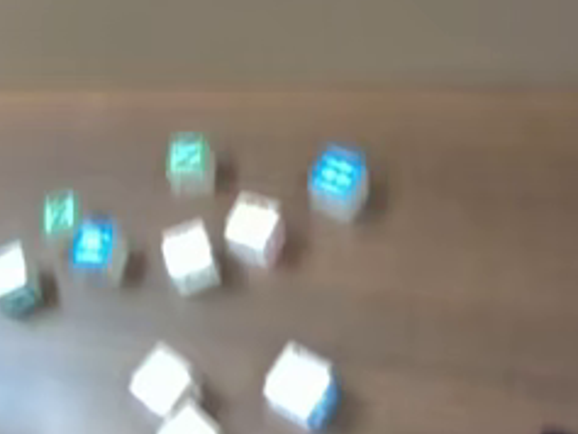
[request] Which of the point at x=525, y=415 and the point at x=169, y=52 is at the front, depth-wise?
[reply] point at x=525, y=415
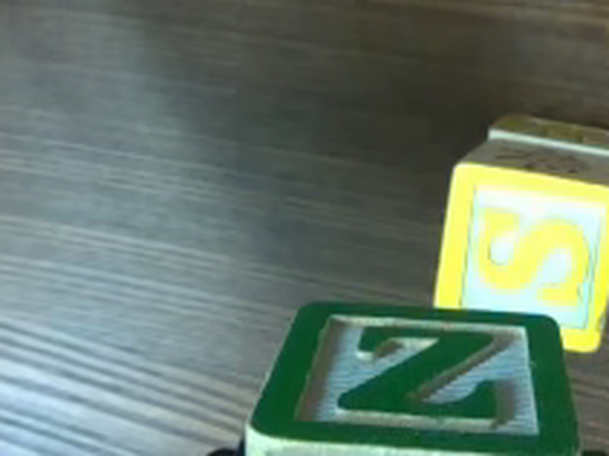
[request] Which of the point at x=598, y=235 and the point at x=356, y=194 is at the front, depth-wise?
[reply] point at x=598, y=235
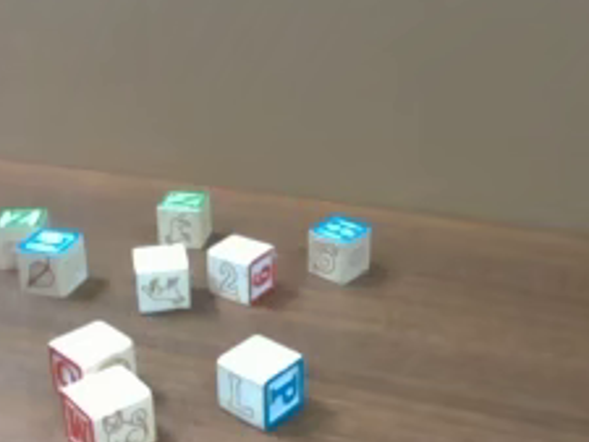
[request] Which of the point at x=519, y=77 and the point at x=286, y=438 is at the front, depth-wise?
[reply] point at x=286, y=438
